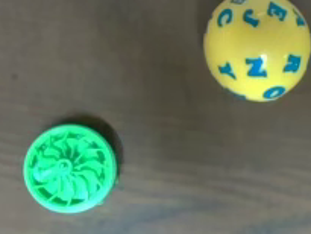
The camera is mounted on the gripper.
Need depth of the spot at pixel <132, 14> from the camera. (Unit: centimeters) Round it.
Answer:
35 centimeters
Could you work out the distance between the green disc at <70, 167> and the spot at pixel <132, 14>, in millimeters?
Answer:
111 millimeters
